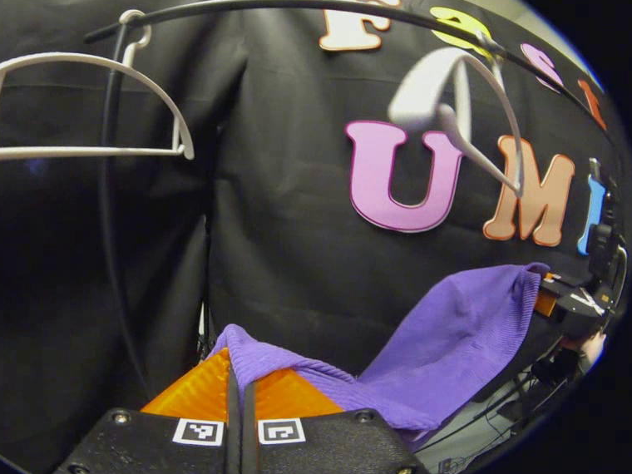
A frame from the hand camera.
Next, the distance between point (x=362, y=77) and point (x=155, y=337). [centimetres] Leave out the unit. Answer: 89.2
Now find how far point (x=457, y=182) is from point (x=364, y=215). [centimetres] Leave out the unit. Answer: 26.0
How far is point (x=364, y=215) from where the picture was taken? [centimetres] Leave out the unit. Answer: 64.5
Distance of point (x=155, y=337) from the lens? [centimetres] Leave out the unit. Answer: 52.9
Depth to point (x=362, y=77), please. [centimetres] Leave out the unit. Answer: 53.9
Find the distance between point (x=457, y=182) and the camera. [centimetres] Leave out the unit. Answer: 57.5
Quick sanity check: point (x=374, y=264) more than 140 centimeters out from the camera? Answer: no
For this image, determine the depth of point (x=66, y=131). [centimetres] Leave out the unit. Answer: 20.8
